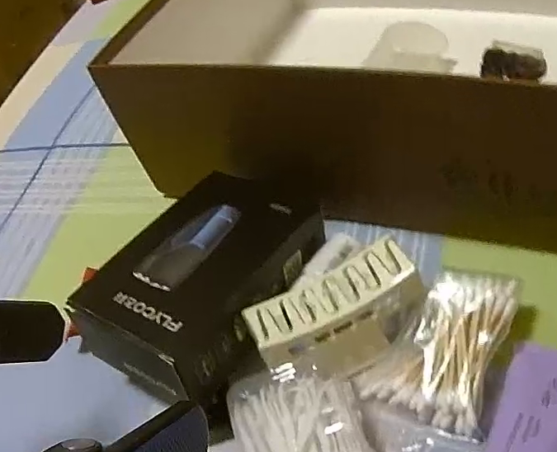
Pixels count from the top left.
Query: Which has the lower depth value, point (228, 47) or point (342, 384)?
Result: Point (342, 384)
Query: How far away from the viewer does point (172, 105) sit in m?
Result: 0.358 m
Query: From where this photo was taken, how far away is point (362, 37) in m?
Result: 0.508 m
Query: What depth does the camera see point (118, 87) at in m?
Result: 0.367 m
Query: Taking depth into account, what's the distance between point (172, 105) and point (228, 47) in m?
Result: 0.158 m
